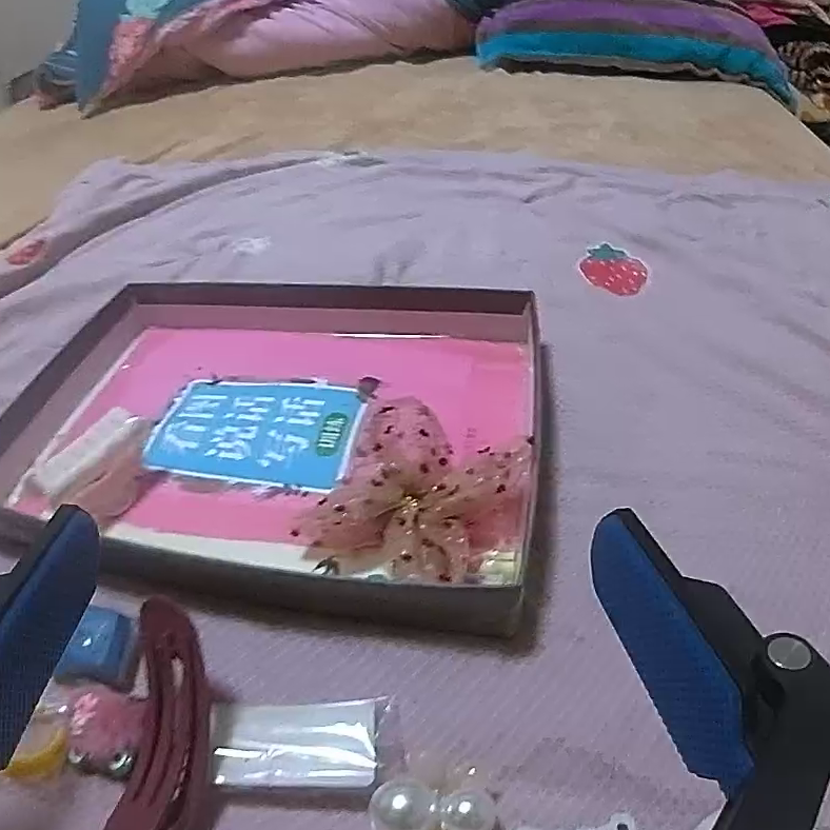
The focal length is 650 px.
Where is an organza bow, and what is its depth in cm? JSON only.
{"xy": [417, 511], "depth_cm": 28.7}
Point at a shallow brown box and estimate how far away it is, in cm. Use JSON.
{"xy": [494, 316], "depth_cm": 41.9}
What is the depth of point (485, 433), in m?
0.356
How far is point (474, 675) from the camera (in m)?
0.236
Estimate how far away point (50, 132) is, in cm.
127.6
